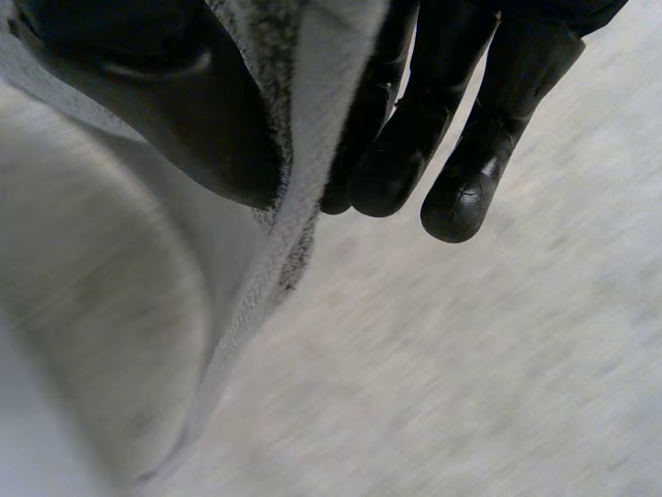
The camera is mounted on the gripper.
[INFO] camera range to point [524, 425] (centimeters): 44.8
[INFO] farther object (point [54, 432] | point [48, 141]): point [48, 141]
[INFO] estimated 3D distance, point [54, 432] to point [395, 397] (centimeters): 39.1
